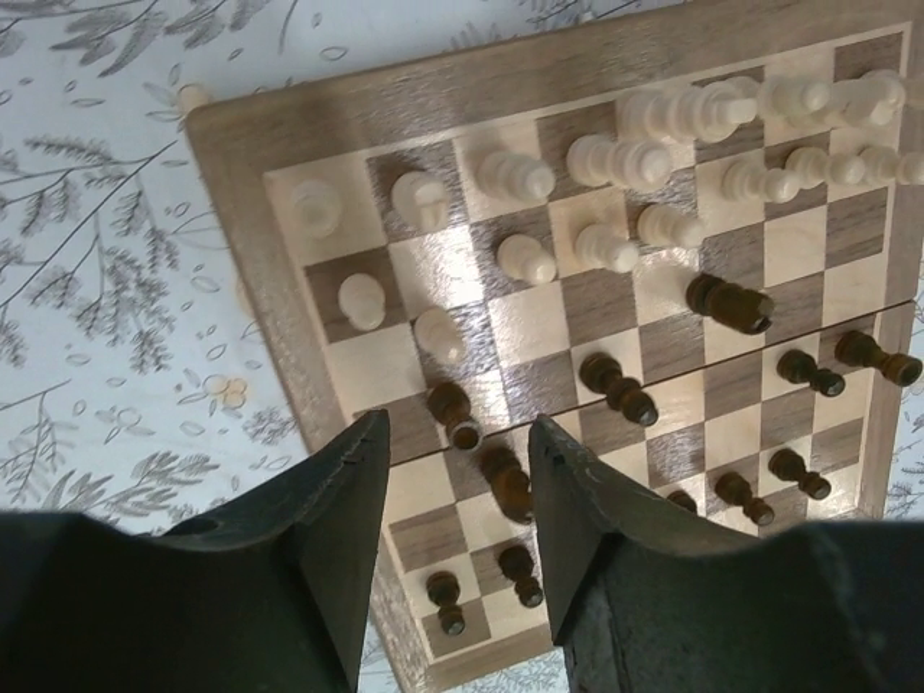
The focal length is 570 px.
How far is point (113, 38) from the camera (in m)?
0.18
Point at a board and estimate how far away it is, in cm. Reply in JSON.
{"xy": [835, 253], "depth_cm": 24.7}
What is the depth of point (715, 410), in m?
0.26
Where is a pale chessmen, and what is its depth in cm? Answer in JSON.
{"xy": [601, 159], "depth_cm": 18.7}
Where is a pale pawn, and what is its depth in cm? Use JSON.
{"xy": [524, 260], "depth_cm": 19.4}
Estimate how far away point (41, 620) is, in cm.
3.3
